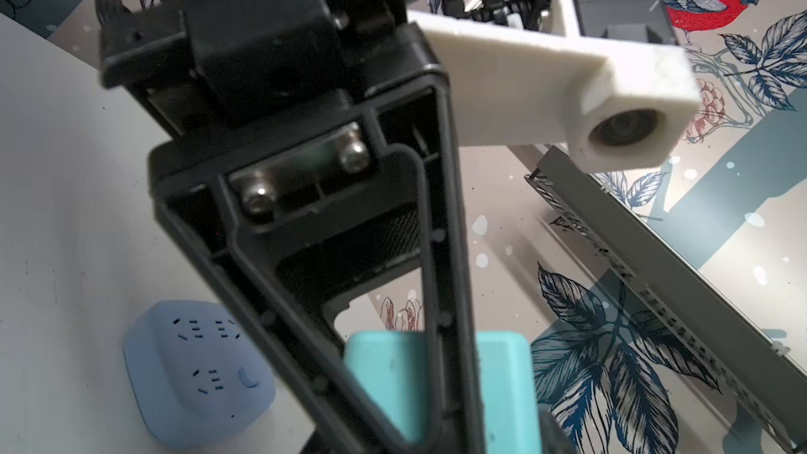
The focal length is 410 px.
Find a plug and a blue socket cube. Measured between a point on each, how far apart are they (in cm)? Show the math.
Plug: at (506, 410), depth ≈ 7.8 cm
Blue socket cube: at (198, 372), depth ≈ 29.0 cm
Gap across the image ≈ 19.9 cm
Depth gap = 29.0 - 7.8 = 21.2 cm
Total distance = √(gap across the image² + depth gap²) = √(19.9² + 21.2²) = 29.1 cm
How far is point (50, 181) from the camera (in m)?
0.333
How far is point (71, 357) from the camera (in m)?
0.256
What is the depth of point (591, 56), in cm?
11.5
